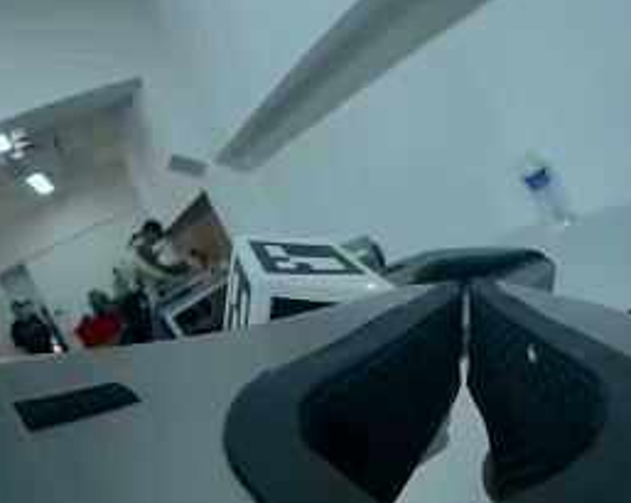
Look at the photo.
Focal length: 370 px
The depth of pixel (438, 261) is 0.26 meters.
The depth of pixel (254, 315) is 0.18 meters.
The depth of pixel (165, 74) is 1.86 meters.
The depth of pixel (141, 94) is 1.97 meters.
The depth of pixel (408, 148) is 0.98 meters.
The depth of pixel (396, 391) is 0.09 meters.
